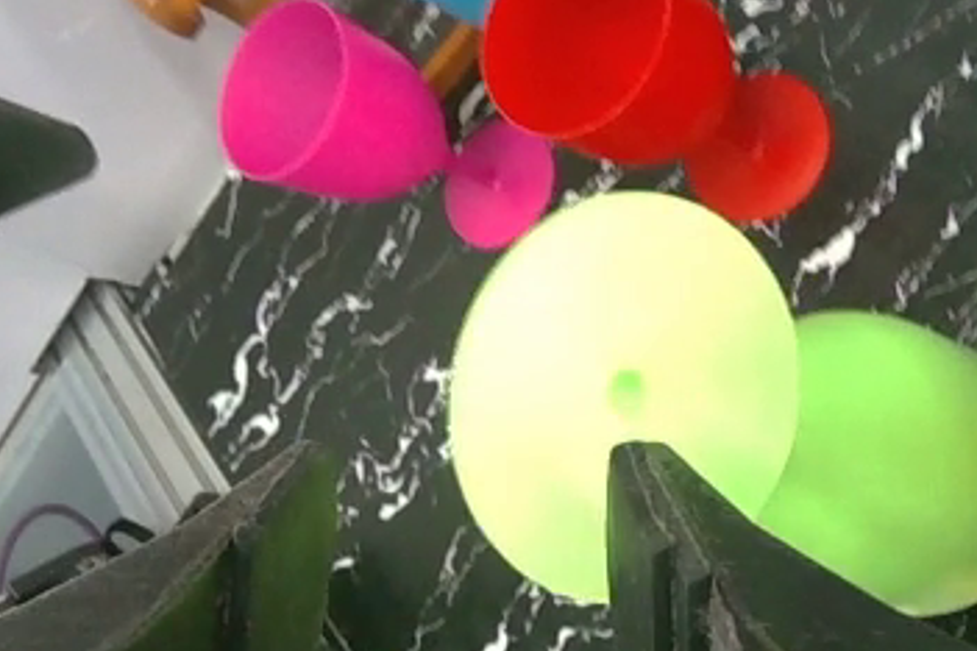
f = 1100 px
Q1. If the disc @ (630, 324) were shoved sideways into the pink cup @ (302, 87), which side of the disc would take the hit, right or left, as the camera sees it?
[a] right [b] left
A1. b

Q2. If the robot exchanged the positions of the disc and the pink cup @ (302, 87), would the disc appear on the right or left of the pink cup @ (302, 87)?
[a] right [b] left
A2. b

